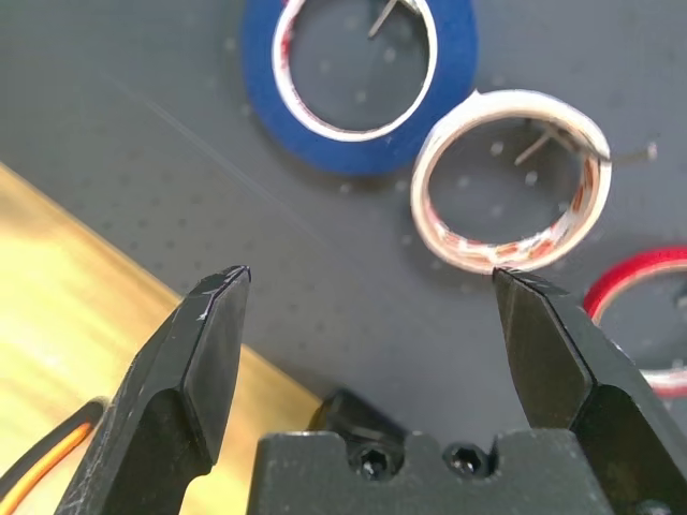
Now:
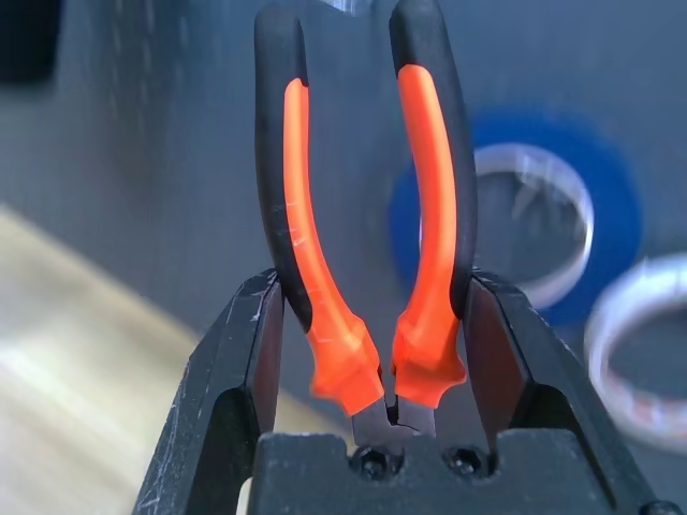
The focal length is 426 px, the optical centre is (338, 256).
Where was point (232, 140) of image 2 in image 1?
out of view
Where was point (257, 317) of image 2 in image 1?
on the gripper
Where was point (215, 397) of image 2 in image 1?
on the gripper
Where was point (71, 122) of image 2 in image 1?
out of view
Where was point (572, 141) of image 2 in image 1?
out of view
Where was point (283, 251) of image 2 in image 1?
moved
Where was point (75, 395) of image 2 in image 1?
out of view
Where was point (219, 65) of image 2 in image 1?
out of view
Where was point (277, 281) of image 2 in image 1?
on the gripper
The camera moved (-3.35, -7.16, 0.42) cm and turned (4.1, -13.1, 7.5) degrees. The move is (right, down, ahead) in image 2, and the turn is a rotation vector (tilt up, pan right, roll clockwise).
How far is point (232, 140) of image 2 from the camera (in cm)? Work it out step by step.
Match in image 1: out of view, so can't triangulate
Estimated depth ≈ 26.4 cm
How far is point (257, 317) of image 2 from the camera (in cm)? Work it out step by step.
Match in image 1: it moves with the camera, so can't triangulate
Estimated depth ≈ 10.7 cm
